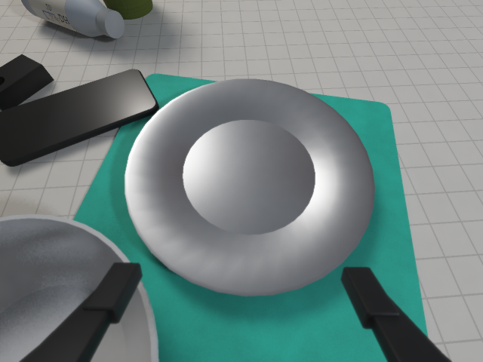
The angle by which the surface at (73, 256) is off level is 53 deg.
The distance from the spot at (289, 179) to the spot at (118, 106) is 19.1 cm.
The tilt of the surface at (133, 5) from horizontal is 83 deg.
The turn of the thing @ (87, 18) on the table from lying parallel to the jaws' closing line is 26 deg.
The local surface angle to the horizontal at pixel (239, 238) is 21 deg.
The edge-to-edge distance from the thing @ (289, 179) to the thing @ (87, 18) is 14.3 cm.
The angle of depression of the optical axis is 62 deg.
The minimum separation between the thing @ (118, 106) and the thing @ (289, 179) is 1.9 cm.
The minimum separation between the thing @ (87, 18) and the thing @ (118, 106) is 6.0 cm.
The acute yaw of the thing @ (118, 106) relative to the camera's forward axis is 59 deg.
